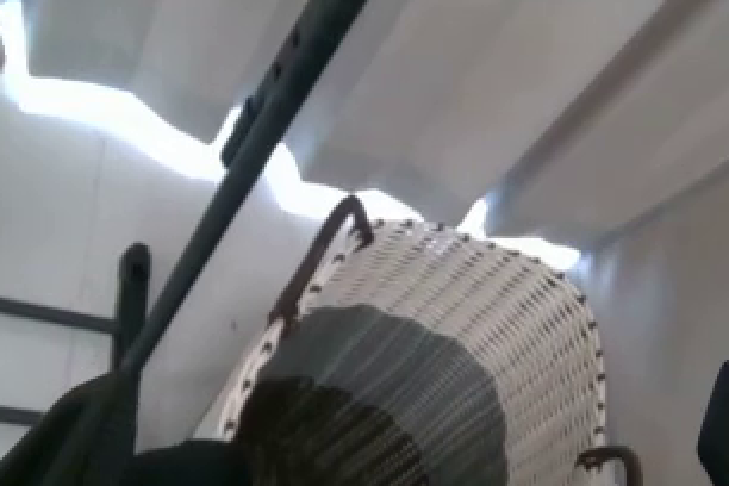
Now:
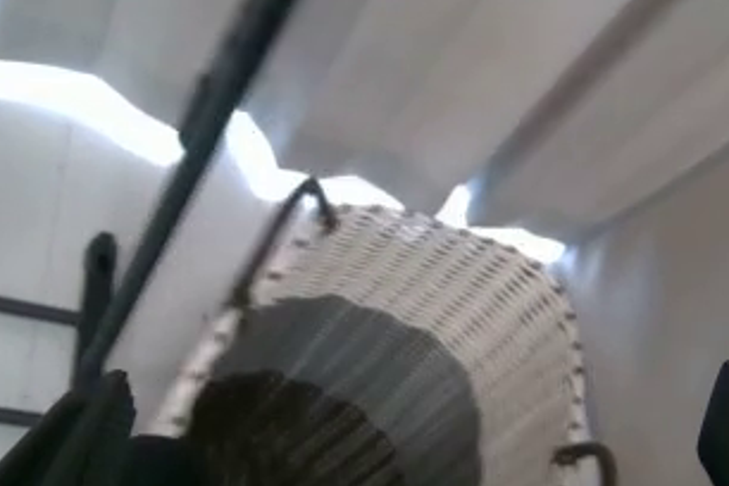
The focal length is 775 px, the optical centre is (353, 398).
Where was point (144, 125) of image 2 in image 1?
[173, 138]
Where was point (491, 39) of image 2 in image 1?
[512, 54]
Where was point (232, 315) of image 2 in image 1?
[277, 326]
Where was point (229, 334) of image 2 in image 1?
[274, 343]
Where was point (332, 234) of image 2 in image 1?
[367, 248]
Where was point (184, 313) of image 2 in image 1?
[216, 320]
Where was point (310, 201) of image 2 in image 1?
[351, 218]
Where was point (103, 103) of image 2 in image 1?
[136, 118]
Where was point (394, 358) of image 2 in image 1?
[421, 365]
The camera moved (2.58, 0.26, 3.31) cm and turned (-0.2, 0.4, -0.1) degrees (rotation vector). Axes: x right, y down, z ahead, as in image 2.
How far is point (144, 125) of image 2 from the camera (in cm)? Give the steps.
Same point in image 1: (173, 138)
Lens distortion: small
Without the rotation = (173, 138) rotated by (0.2, -0.4, 0.1) degrees = (168, 134)
Shift in x = 168 - 144 = 24 px
Pixels from centre = 168 - 353 = -185 px
Depth = (focal length × move right - pixels from centre × move ahead) / shift = (775 × 2.58 - (-185) × 3.31) / 24 = (1999.5 - (-612.35)) / 24 = 2611.85 / 24 = 108.8 cm
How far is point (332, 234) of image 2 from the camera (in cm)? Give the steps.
Same point in image 1: (367, 248)
Lens distortion: small
Without the rotation = (367, 248) rotated by (0.2, -0.4, 0.1) degrees = (362, 245)
Shift in x = 362 - 332 = 30 px
Pixels from centre = 362 - 353 = 9 px
Depth = (focal length × move right - pixels from centre × move ahead) / shift = (775 × 2.58 - 9 × 3.31) / 30 = (1999.5 - 29.79) / 30 = 1969.71 / 30 = 65.7 cm
